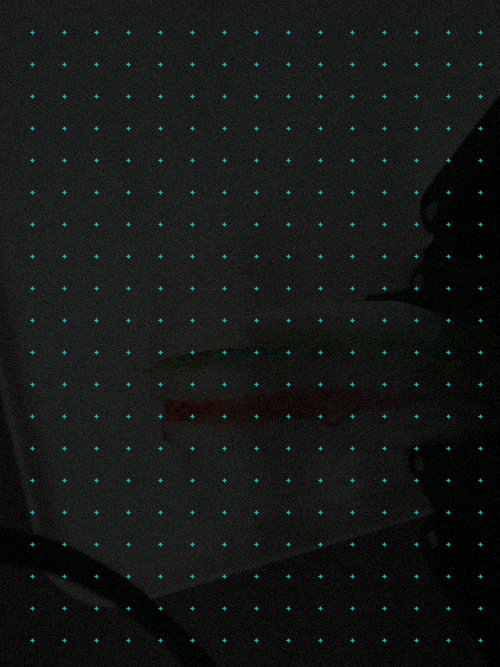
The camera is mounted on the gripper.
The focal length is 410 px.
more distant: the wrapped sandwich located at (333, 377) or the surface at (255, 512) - the surface at (255, 512)
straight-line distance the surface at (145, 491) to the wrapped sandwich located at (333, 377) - 117 millimetres
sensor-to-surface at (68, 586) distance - 183 millimetres
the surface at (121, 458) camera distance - 181 millimetres
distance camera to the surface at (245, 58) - 182 millimetres
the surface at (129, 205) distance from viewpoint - 176 millimetres
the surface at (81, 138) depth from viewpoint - 171 millimetres
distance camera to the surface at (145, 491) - 183 millimetres
